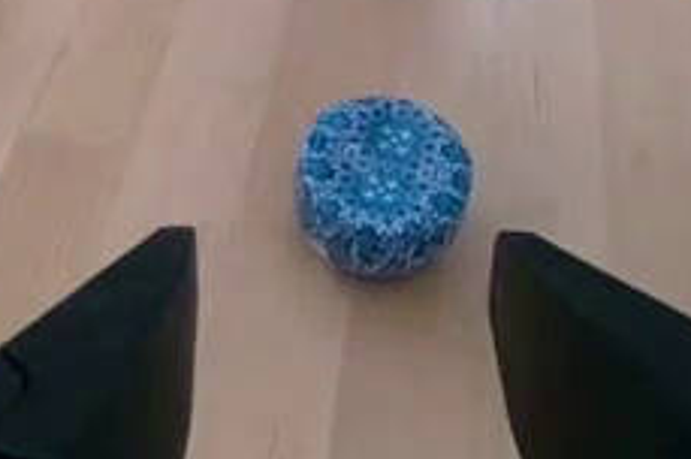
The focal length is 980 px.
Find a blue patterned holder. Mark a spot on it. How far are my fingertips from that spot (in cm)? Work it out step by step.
Where the fingertips would meet: at (358, 273), depth ≈ 10.9 cm
Blue patterned holder: at (384, 158), depth ≈ 34.5 cm
Forward = object depth - fingertip depth = 34.5 - 10.9 = 23.6 cm
Right of the fingertips ≈ 3.2 cm
Down from the fingertips ≈ 0.0 cm
Straight-line distance = √(forward² + right² + down²) = √(23.6² + 3.2² + 0.0²) = 23.8 cm
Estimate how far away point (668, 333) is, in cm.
7.8
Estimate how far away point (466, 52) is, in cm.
43.5
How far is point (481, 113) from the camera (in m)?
0.411
